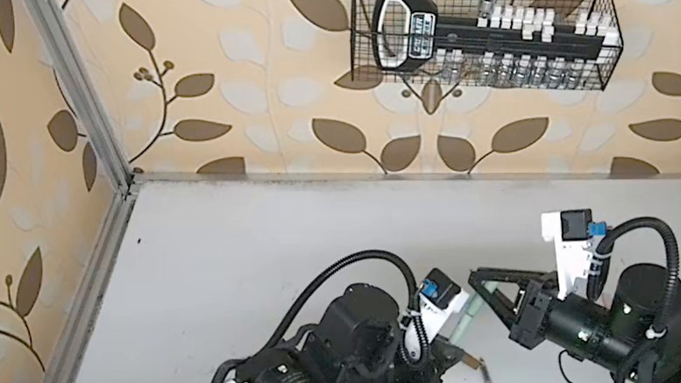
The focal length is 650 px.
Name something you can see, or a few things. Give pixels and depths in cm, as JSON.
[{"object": "black white remote tool", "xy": [407, 30], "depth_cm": 84.4}]
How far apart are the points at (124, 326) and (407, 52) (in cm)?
62.8
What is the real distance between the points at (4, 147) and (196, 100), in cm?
32.0
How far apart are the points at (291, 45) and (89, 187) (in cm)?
46.8
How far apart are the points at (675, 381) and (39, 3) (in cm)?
99.5
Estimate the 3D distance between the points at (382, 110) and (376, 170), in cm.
14.4
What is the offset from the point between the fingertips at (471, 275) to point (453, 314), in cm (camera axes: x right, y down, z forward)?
-2.5, 3.8, -5.3
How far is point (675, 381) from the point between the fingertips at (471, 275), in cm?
23.6
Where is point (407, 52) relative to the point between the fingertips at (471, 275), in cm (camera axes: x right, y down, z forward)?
-6.7, -29.6, 14.5
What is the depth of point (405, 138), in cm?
118.4
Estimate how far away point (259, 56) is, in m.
1.05
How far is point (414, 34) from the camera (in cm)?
85.1
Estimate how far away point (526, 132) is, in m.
1.18
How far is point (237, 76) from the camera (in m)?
1.09
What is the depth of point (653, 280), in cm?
58.7
